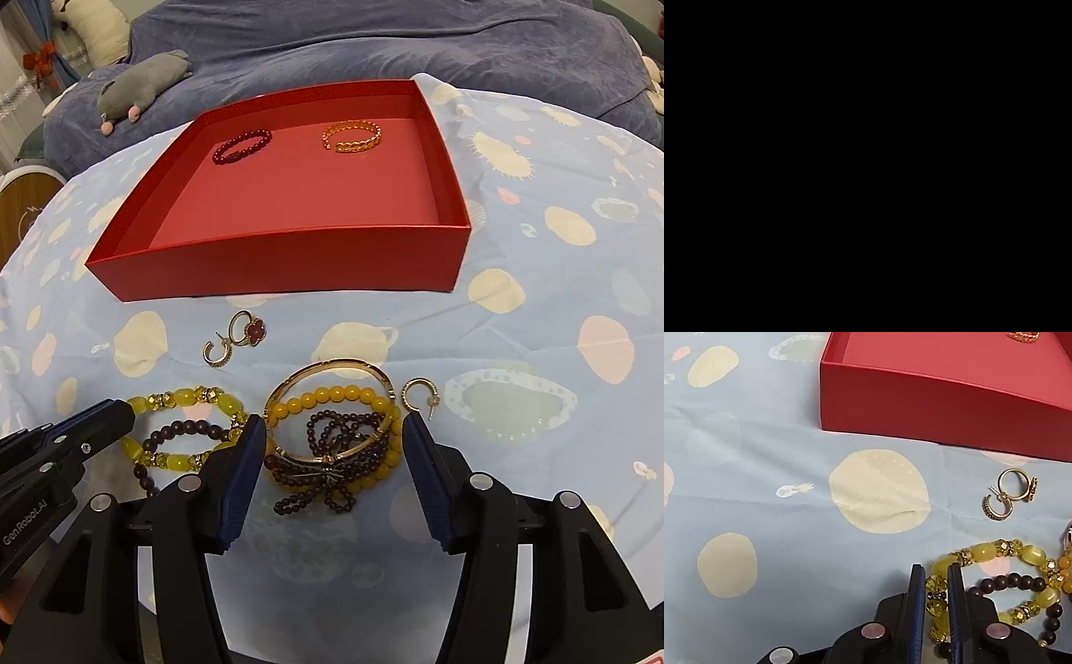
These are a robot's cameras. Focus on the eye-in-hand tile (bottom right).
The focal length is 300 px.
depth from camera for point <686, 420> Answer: 17.4 cm.
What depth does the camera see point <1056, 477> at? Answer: 17.3 cm.
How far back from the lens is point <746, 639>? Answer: 12.1 cm.
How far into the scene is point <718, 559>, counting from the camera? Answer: 13.7 cm.
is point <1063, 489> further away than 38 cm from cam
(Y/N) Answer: N.
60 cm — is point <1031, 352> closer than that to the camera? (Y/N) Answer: Y.
